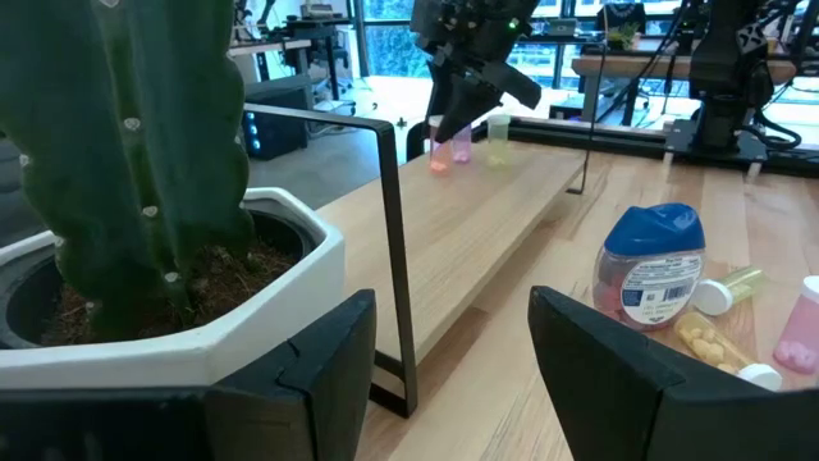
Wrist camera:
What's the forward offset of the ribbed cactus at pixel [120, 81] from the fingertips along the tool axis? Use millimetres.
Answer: 21 mm
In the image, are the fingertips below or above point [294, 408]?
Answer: above
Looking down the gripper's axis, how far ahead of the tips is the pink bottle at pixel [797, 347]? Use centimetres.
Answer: 13.7 cm
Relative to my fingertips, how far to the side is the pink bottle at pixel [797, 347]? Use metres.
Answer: right: 0.246 m
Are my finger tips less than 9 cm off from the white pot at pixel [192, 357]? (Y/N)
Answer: Y
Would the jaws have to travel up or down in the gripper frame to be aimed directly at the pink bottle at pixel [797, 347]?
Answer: down
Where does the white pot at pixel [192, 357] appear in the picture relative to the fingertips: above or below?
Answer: below
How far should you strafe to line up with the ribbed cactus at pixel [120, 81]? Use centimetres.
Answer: left: 8.9 cm
